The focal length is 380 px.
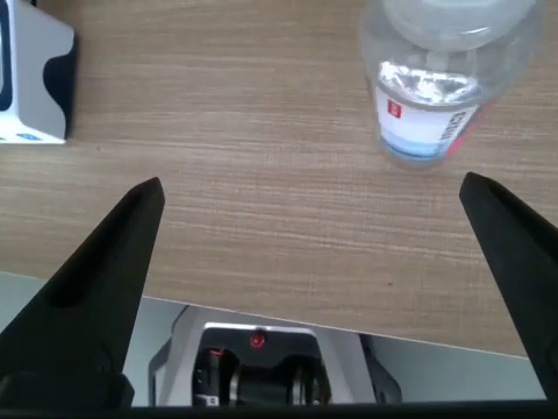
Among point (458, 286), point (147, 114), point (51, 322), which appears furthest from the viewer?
point (147, 114)

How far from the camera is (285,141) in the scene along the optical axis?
1.015 feet

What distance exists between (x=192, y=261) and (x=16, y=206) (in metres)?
0.205

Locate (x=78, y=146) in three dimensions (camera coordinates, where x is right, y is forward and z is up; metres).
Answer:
(-0.193, 0.364, 0.061)

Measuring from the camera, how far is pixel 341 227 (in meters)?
0.295

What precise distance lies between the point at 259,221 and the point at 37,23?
256 mm

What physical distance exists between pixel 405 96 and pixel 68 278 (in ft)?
0.375

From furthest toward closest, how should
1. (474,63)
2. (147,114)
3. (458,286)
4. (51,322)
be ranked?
(147,114), (458,286), (474,63), (51,322)

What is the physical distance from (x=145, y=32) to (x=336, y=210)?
0.799 feet

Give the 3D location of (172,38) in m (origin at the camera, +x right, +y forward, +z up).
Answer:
(-0.097, 0.344, 0.155)

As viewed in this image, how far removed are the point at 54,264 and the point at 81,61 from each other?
200mm

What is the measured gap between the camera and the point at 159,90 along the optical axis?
1.128 feet

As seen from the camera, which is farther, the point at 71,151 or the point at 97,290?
the point at 71,151

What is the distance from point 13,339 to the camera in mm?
67

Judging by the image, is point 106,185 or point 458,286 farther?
point 106,185

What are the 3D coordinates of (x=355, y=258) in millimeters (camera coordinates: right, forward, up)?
(58, 291, -38)

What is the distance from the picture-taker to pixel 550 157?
10.30 inches

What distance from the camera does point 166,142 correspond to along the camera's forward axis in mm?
339

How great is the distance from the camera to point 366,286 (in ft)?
0.946

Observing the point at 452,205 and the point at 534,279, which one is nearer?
the point at 534,279

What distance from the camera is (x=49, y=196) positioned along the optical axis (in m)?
0.371

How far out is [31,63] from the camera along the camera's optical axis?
0.321 meters

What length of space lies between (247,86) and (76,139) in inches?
7.02
